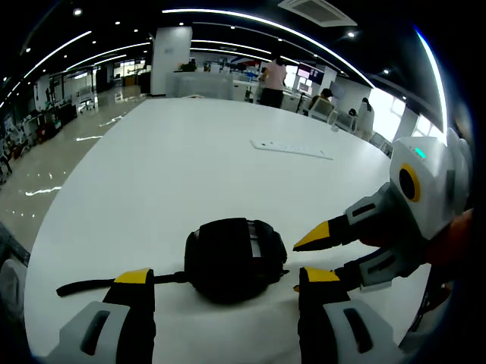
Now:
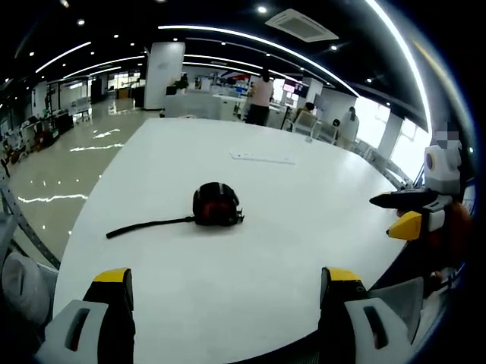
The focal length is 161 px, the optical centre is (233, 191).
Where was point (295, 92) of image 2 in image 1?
[309, 77]
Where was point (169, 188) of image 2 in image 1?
[151, 206]
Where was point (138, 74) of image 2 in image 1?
[144, 61]
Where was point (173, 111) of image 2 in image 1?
[179, 93]
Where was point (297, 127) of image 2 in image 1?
[313, 115]
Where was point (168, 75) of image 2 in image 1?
[175, 60]
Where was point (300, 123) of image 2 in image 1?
[316, 110]
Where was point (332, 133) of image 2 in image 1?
[348, 122]
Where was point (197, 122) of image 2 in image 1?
[205, 103]
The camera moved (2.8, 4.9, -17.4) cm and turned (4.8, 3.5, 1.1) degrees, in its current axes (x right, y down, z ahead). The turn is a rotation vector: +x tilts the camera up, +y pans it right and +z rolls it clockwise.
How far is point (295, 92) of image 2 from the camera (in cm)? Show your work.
Same point in image 1: (309, 77)
Lens distortion: too large to triangulate
Estimated depth ≈ 466.9 cm
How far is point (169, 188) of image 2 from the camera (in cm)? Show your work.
Same point in image 1: (151, 206)
Lens distortion: too large to triangulate
Estimated depth ≈ 36.9 cm
